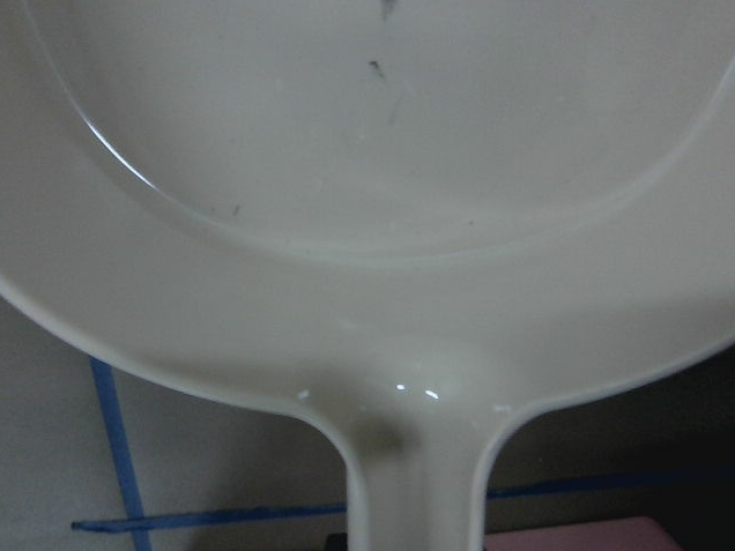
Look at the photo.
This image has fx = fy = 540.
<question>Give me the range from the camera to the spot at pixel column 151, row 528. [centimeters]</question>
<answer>31.4 centimeters.</answer>
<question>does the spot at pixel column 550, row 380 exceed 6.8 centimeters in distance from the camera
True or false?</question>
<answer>True.</answer>
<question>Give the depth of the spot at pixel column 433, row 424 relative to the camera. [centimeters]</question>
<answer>14.7 centimeters.</answer>
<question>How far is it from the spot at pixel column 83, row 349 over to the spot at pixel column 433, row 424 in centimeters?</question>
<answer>9.2 centimeters.</answer>
